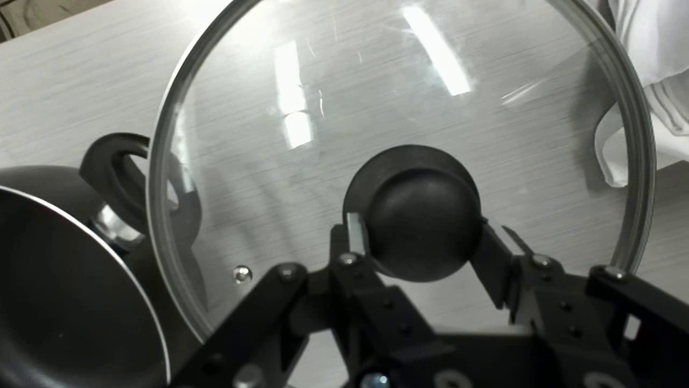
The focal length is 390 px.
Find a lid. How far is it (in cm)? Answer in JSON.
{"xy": [264, 173], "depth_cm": 33.6}
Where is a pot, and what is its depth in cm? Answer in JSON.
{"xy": [97, 333], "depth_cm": 37.1}
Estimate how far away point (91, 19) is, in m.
0.318
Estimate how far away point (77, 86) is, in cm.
32.9
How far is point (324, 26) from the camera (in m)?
0.308
